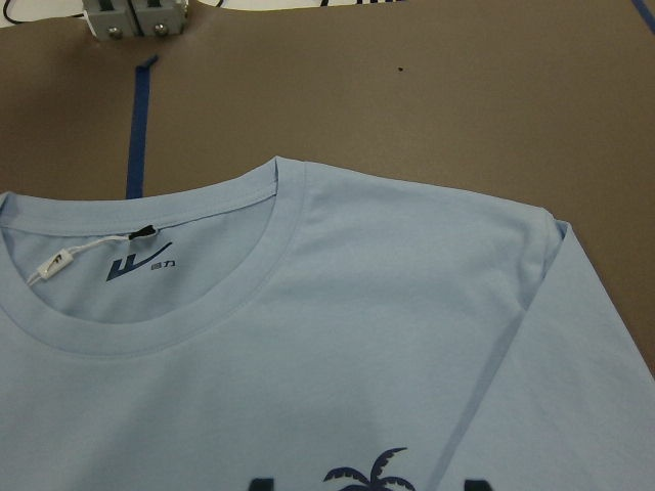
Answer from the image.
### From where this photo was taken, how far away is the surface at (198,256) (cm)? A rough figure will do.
About 27 centimetres

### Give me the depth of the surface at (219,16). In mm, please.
About 367 millimetres

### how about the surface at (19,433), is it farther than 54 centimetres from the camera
No

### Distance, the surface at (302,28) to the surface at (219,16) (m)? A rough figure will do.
About 0.06 metres

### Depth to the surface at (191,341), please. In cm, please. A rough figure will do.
About 25 centimetres

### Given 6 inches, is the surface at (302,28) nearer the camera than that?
No

